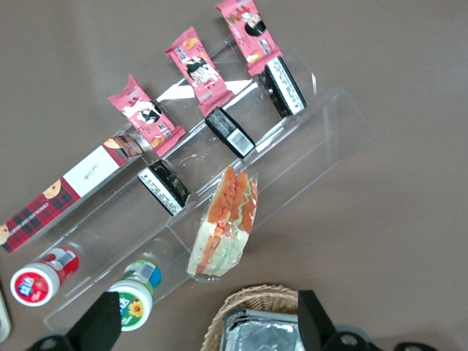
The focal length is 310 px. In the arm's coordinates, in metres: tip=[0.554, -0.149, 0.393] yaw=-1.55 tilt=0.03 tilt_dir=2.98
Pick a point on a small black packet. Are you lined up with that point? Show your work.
Small black packet: at (220, 121)
Where the gripper would land: (223, 216)
Error right in the picture ≈ -0.005 m
Error up in the picture ≈ 0.103 m
Picture right, in the arm's axes = (cos(yaw), sin(yaw)) = (cos(-1.55), sin(-1.55)) = (0.021, -1.000)
Picture up, in the arm's axes = (-sin(yaw), cos(yaw)) = (1.000, 0.021)
Move = error right · picture right + error up · picture up = -0.005 · (0.021, -1.000) + 0.103 · (1.000, 0.021) = (0.103, 0.007) m
New position = tip + move = (0.554, -0.149) + (0.103, 0.007) = (0.657, -0.142) m
Length of the move = √(0.103² + 0.007²) = 0.103 m
Lined up (within 0.02 m)? 0.103 ≥ 0.02, so no
